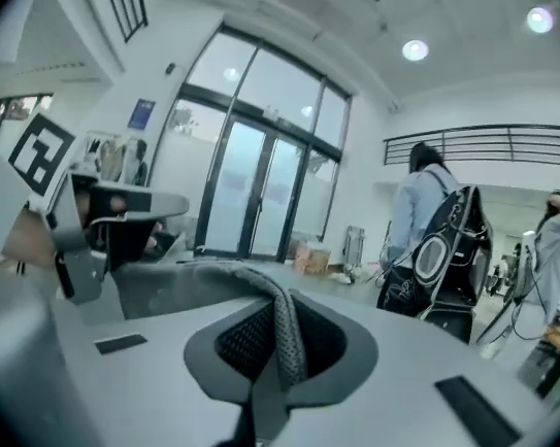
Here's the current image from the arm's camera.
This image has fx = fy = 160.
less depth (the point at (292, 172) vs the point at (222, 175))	The point at (222, 175).
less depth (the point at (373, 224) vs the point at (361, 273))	The point at (361, 273).
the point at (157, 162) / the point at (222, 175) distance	1.05 m.
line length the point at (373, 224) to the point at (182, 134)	4.77 m.
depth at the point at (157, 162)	1.93 m.
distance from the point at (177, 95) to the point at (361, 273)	4.91 m.
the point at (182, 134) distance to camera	2.00 m.
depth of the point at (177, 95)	1.75 m.
